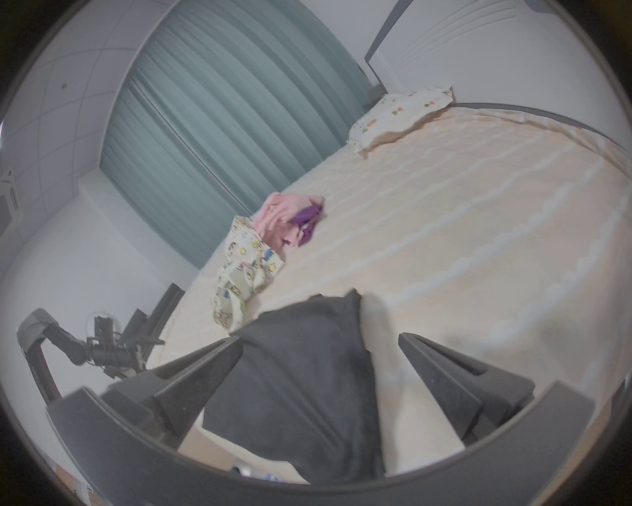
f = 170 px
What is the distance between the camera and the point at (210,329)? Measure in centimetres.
About 42.7cm.

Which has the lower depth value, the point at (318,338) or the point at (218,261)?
The point at (318,338).

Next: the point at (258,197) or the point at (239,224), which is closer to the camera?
The point at (239,224).

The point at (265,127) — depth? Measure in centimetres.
About 127.9cm.

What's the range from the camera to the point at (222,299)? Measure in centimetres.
About 32.4cm.

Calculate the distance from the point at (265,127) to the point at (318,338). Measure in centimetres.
About 170.1cm.

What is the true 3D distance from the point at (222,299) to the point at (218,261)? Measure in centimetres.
About 83.7cm.

